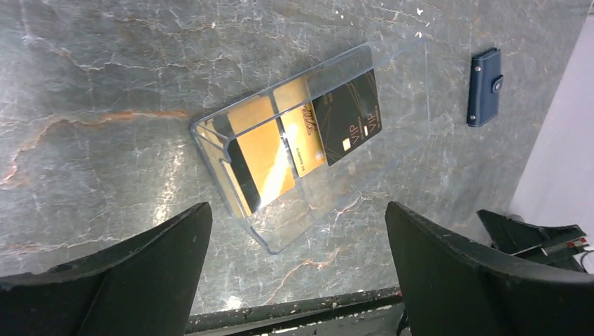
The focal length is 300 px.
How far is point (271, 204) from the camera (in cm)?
28.2
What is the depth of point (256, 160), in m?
0.245
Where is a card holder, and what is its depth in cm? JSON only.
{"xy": [485, 73], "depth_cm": 44.0}
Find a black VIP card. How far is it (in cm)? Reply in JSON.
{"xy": [347, 108], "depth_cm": 27.9}
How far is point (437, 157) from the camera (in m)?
0.449
